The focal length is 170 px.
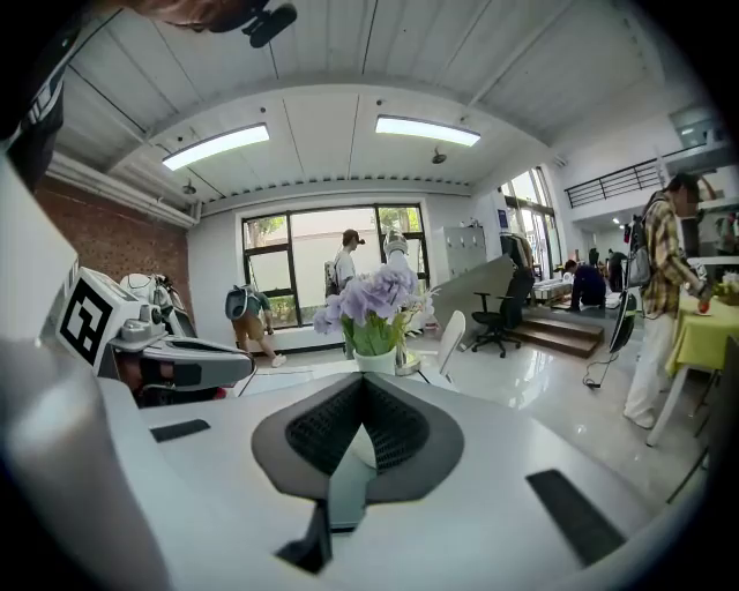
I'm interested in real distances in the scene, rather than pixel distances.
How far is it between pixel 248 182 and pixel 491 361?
430.3 centimetres

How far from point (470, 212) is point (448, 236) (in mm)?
1237

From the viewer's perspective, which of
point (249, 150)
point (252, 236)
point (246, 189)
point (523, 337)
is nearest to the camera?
point (249, 150)

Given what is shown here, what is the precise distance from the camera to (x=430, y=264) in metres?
3.339

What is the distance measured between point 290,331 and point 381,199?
289.8 centimetres

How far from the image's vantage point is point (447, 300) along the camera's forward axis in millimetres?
2454

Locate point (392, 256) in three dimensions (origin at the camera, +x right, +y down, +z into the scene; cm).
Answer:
(5.8, -8.0, 40.6)

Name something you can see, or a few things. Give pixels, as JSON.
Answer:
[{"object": "flower", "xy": [377, 294]}]

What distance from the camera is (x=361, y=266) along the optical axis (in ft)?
10.679

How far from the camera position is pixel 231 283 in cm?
259.4

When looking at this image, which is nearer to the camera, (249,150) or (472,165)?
(249,150)

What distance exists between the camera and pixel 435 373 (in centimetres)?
49.2

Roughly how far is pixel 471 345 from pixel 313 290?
2.769 m

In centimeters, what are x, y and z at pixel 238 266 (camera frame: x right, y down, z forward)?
(-226.5, -42.8, 264.3)

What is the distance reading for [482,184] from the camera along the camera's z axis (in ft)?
9.321

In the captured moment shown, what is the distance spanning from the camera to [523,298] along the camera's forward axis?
6.050 ft

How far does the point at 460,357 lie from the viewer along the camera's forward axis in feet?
6.708

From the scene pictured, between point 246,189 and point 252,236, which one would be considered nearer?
point 246,189
